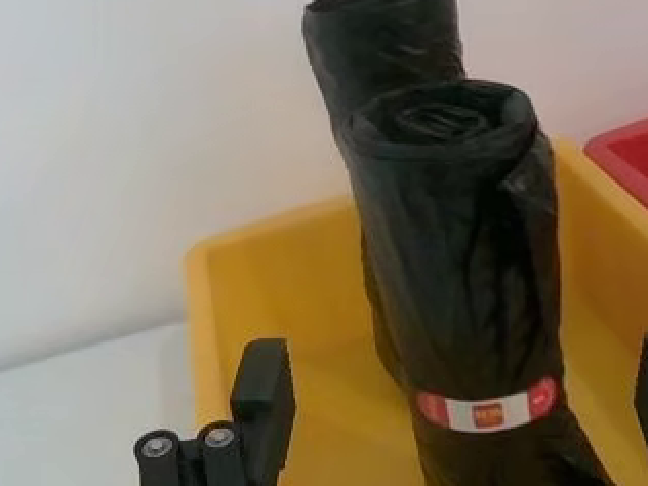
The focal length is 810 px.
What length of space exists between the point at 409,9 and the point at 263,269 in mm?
173

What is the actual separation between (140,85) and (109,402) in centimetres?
15.5

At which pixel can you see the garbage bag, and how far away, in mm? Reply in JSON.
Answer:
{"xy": [470, 273], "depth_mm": 181}

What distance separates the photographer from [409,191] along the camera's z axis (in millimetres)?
176

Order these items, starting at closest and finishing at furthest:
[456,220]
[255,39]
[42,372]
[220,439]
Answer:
1. [220,439]
2. [456,220]
3. [255,39]
4. [42,372]

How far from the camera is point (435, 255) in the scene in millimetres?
181

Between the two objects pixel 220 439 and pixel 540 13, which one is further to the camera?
pixel 540 13

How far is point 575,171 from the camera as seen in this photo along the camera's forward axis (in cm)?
35.6

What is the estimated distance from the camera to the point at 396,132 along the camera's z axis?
190mm

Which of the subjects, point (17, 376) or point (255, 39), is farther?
point (17, 376)

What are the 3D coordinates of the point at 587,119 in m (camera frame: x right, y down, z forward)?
(0.138, -0.065, 0.414)

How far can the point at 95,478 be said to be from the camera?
37.1 cm

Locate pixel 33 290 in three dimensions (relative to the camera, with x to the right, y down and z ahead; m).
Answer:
(-0.142, 0.024, 0.422)

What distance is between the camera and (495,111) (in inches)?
7.42

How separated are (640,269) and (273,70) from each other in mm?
189

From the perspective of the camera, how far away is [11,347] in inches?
17.12

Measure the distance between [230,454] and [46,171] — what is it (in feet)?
0.903

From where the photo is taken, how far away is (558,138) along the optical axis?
0.390 metres
